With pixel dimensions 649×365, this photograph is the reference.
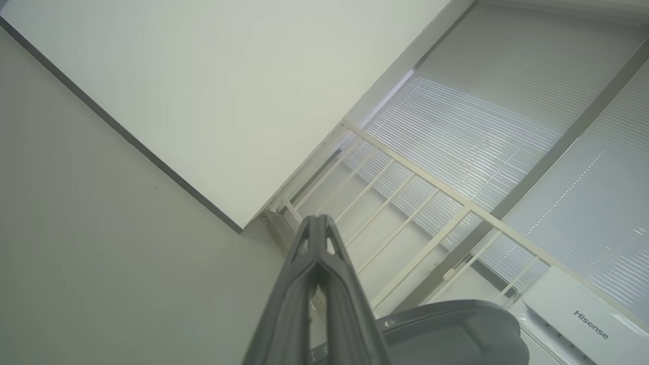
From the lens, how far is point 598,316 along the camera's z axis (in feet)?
1.477

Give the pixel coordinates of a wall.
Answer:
(228, 76)
